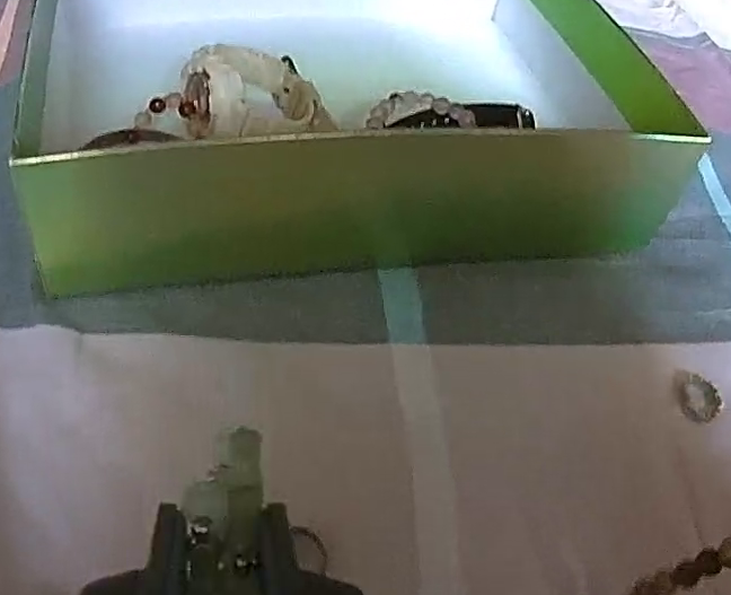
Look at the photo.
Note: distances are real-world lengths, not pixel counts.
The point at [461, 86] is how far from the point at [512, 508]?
24.3 centimeters.
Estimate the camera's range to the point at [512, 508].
23.2 centimeters.
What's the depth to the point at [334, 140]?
22.3 centimeters.
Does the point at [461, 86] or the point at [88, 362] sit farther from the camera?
The point at [461, 86].
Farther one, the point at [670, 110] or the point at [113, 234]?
The point at [670, 110].
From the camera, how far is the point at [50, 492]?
20.2 centimeters.
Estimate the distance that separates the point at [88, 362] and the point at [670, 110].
27.1 centimeters.
